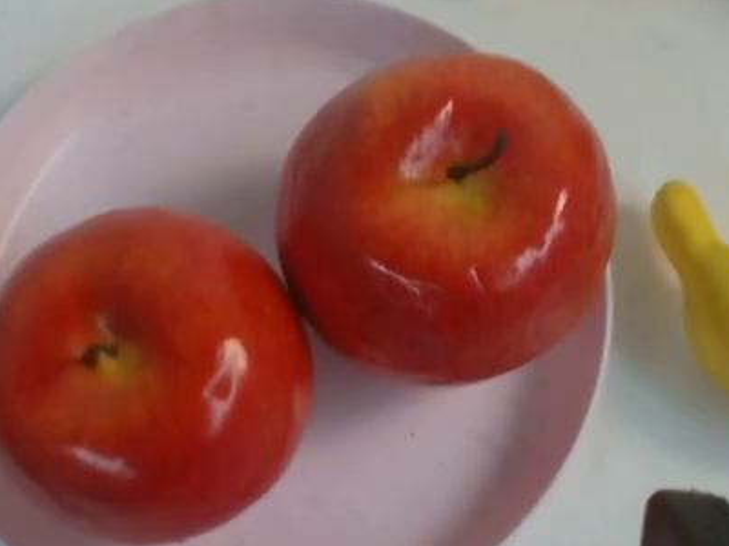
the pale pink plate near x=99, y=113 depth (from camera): 334 millimetres
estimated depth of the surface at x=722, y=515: 105 millimetres
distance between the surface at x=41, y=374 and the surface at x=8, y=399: 10 millimetres
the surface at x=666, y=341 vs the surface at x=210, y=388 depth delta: 69 millimetres
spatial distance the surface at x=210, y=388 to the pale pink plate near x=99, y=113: 131 millimetres
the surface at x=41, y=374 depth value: 239 millimetres
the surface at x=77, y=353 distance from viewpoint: 240 millimetres
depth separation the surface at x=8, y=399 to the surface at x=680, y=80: 87 millimetres
